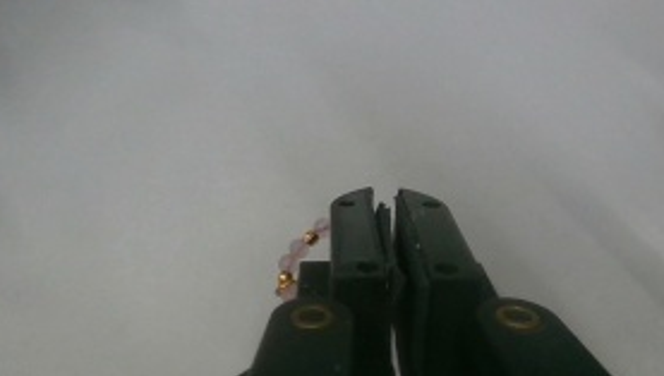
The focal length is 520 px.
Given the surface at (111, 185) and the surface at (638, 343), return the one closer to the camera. the surface at (638, 343)
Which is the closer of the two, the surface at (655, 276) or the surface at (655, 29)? the surface at (655, 276)
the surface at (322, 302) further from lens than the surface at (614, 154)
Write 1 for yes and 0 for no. 0
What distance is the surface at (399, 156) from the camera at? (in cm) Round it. 16 centimetres
